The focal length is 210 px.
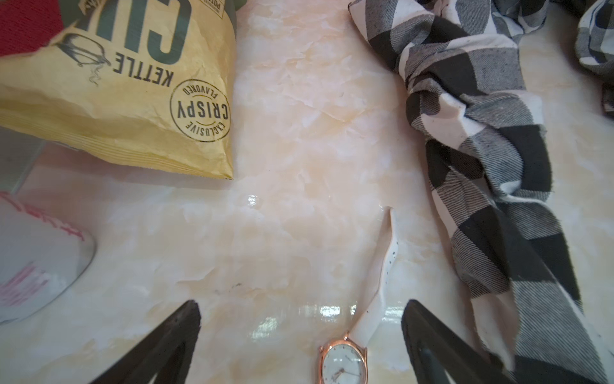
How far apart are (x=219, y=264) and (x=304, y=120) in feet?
0.46

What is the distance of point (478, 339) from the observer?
14.3cm

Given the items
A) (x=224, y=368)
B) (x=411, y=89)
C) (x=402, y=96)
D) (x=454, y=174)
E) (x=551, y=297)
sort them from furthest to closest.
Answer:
(x=402, y=96) → (x=411, y=89) → (x=454, y=174) → (x=224, y=368) → (x=551, y=297)

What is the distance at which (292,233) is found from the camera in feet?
0.54

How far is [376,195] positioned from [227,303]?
0.14 meters

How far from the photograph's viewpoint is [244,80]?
22.8 cm

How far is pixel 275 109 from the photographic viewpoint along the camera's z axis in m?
0.21

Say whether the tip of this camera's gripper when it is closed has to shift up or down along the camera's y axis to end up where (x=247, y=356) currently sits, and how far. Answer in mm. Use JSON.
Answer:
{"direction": "down", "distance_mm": 47}

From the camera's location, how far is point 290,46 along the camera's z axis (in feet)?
0.83

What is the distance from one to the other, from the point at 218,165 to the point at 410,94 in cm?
17.0

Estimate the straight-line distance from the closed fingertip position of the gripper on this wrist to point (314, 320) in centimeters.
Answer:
5.7

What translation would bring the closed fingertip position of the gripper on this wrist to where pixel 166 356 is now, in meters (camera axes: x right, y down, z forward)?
(-0.047, 0.003, -0.023)

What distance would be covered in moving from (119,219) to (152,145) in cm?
6.0

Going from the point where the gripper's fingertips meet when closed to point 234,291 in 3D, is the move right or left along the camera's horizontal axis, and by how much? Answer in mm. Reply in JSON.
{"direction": "left", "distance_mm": 48}

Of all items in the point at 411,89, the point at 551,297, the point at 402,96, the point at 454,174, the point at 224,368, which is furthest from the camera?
the point at 402,96

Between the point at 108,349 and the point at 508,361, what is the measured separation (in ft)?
0.76

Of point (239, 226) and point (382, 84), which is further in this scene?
point (382, 84)

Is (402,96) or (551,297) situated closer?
(551,297)

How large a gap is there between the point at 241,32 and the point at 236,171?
0.598 feet

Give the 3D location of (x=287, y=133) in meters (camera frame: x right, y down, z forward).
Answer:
(-0.017, -0.049, 0.203)

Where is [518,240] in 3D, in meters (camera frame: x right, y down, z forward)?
(0.116, 0.026, 0.116)

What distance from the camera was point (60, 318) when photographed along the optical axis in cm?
13.7

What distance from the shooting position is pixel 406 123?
214 mm

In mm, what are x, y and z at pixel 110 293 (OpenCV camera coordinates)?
(-130, 66, 143)

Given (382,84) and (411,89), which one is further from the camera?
(382,84)

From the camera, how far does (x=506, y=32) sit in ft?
0.82

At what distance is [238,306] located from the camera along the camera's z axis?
0.472 feet
